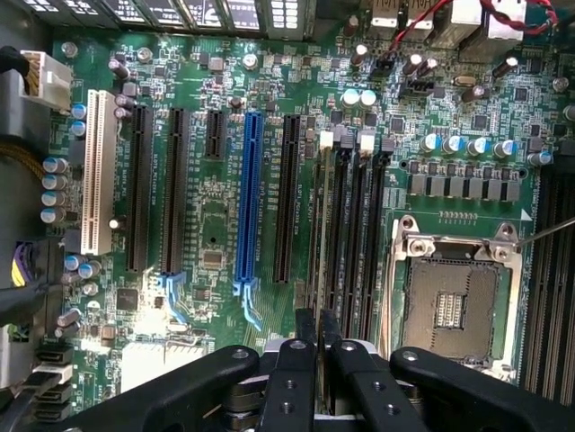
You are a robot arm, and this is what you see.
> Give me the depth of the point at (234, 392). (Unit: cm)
about 9.6 cm
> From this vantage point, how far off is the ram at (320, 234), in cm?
about 19.5 cm
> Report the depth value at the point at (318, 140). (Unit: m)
about 0.194 m
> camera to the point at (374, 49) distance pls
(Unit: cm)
about 19.1 cm
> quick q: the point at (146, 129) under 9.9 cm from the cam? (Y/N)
N
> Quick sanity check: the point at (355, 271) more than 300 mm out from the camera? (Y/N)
N
